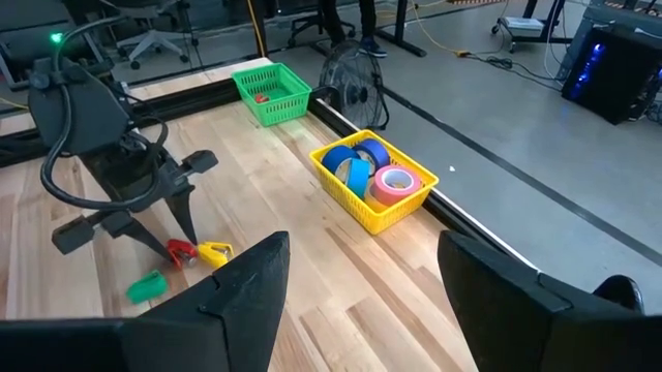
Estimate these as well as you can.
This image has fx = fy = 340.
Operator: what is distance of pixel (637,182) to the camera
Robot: 1.833 metres
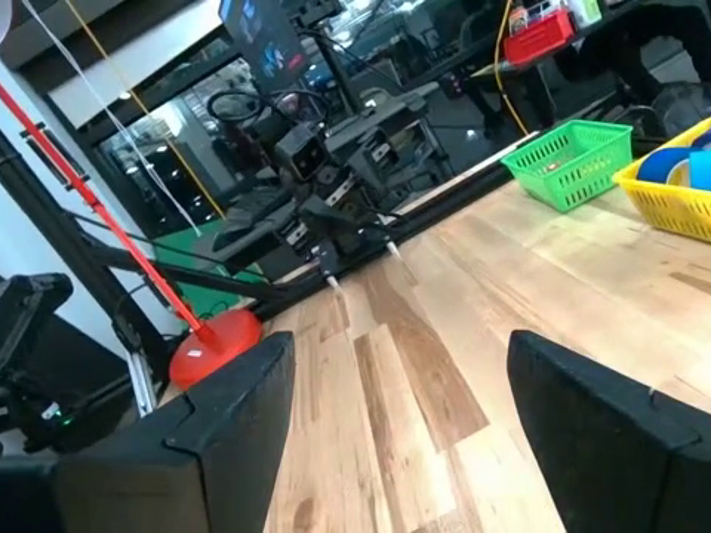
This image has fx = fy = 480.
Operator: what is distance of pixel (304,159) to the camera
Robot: 0.570 metres
